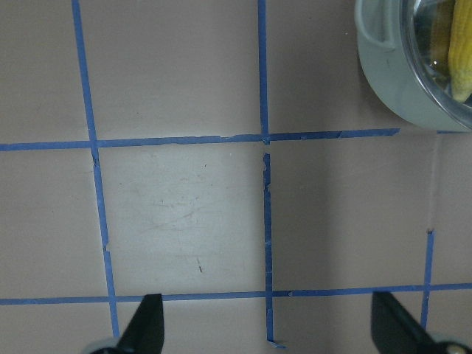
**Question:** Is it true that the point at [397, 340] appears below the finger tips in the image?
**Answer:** Yes

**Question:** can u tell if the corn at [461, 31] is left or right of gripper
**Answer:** Right

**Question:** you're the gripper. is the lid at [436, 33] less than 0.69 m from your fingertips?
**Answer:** Yes

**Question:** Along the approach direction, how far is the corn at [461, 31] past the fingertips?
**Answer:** 23.5 cm

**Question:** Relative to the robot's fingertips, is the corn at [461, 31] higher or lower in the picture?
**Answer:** Higher

